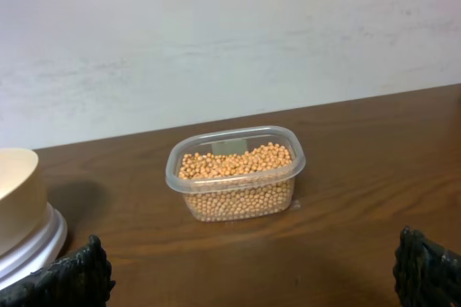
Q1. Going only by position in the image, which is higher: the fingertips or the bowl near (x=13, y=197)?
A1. the bowl near (x=13, y=197)

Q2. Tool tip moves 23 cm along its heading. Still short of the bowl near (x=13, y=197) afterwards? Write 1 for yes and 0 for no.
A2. 0

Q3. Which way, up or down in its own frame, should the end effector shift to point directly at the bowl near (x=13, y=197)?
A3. down

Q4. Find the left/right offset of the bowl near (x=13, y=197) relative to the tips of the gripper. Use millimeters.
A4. left by 220 mm

